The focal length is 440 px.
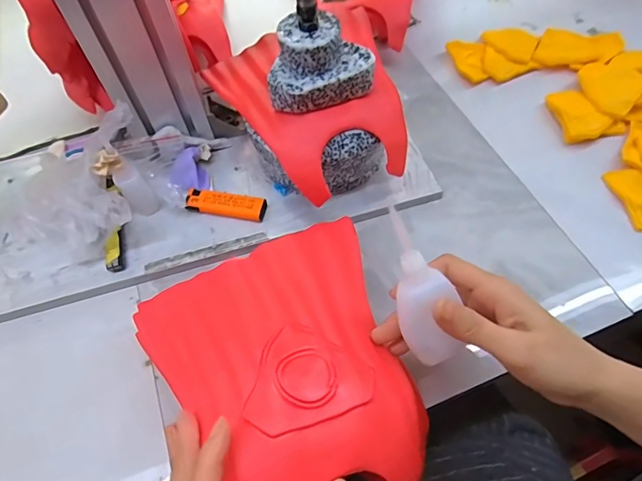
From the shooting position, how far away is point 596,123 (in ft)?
1.564

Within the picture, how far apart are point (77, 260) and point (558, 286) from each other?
44.9cm

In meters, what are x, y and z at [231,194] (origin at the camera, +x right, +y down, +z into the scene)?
(-0.089, -0.046, 0.443)

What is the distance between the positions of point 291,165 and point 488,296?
200 mm

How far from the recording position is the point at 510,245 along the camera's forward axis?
422 millimetres

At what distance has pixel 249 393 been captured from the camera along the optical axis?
0.264 metres

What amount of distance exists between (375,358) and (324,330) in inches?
1.57

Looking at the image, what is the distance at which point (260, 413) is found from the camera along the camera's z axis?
0.830ft

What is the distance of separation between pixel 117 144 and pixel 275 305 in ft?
0.944

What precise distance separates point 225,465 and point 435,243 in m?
0.278

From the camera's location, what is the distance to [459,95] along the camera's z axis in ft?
1.763

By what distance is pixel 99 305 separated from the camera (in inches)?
16.08

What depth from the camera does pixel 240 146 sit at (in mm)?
493

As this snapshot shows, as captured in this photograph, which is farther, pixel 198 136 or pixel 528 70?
pixel 528 70

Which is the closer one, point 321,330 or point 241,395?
point 241,395

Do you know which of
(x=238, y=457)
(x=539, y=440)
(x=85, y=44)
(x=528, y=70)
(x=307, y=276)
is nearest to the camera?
(x=238, y=457)

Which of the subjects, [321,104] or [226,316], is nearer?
[226,316]

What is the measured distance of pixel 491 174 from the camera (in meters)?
0.475

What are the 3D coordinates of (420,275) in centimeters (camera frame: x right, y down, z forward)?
(6.2, 2.2, 27.9)

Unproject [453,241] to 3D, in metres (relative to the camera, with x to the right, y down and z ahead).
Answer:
(0.129, 0.001, 0.432)

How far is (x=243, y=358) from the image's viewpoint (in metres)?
0.284

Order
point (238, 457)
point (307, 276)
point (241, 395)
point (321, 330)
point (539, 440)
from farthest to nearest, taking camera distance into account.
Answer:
point (539, 440) > point (307, 276) > point (321, 330) > point (241, 395) > point (238, 457)

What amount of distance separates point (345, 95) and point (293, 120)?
51mm
